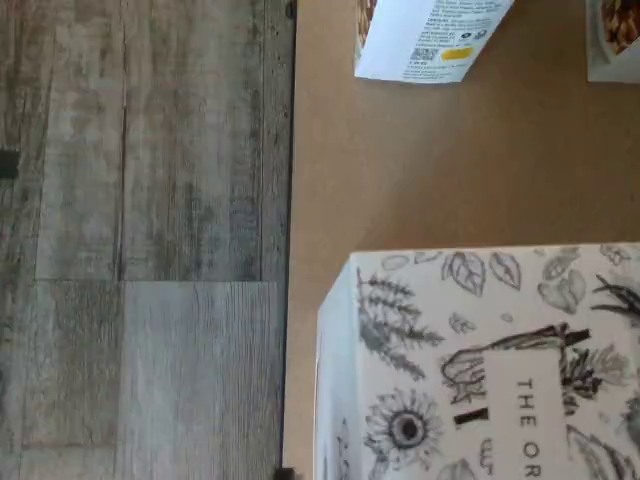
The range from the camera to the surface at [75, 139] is 15.0 in.
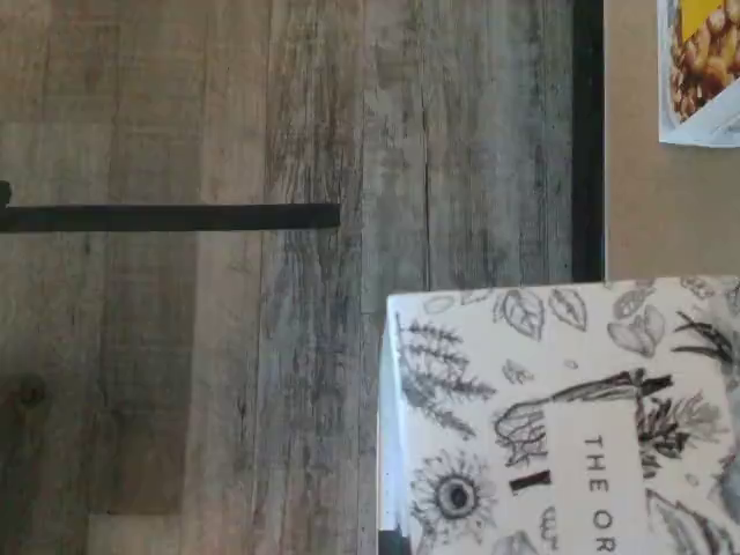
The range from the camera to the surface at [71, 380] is 19.3 in.
